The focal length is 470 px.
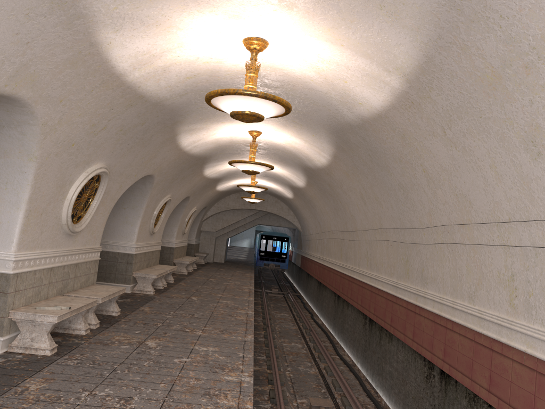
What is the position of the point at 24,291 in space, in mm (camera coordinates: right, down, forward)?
(-3289, 1148, 6265)

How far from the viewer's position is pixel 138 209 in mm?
11792

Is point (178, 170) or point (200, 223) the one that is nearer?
point (178, 170)

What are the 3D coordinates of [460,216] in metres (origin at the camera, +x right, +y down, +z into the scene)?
(2.24, 0.14, 5.63)

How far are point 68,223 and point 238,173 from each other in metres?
10.3

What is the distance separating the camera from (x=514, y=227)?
4.52m

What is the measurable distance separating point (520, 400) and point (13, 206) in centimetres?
601

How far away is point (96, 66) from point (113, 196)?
4.26 m

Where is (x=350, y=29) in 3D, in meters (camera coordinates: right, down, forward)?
(0.76, -1.71, 4.60)

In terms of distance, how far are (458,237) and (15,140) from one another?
5394 millimetres

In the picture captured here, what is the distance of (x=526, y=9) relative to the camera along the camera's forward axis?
3031mm

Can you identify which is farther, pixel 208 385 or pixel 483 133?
pixel 208 385

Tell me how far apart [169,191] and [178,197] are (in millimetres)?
1661

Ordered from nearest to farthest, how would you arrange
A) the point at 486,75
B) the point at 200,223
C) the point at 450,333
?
the point at 486,75
the point at 450,333
the point at 200,223

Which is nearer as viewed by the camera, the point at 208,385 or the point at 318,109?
the point at 208,385

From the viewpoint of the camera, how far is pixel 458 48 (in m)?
3.85

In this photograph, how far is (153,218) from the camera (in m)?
13.0

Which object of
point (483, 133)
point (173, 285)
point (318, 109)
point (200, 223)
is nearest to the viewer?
point (483, 133)

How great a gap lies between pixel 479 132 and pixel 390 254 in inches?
185

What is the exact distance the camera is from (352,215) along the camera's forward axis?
11.5 meters

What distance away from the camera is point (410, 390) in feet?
24.7

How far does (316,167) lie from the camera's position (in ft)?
38.0

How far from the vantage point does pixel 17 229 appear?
5910 mm
